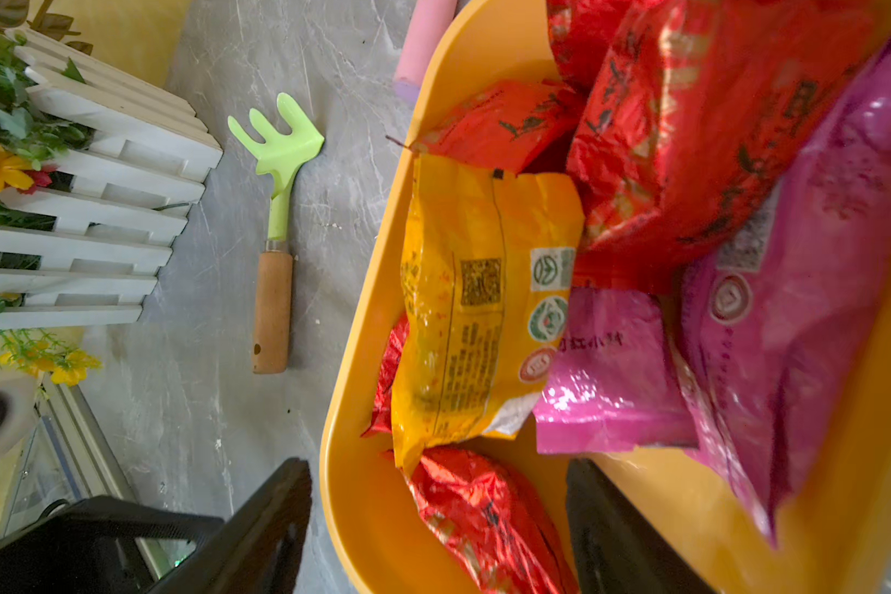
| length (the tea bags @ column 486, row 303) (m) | 0.082 |
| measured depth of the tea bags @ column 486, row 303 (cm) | 10.3 |
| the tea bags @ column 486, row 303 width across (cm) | 4.8 |
